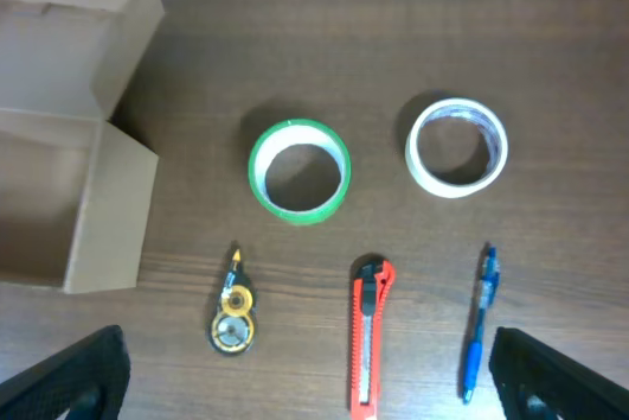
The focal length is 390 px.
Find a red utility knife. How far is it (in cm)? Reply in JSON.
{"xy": [376, 278], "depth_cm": 35.8}
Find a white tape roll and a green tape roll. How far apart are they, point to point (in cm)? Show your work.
White tape roll: at (464, 109), depth ~ 37.2 cm
Green tape roll: at (296, 131), depth ~ 35.3 cm
Gap across the image ~ 16.4 cm
Depth gap = 37.2 - 35.3 = 1.9 cm
Total distance = sqrt(gap across the image**2 + depth gap**2) = sqrt(16.4**2 + 1.9**2) = 16.5 cm
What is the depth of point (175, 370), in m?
0.363
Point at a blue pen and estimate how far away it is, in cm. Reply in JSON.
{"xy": [490, 269], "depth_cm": 35.8}
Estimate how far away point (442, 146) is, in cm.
38.3
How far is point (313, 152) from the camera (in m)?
0.388
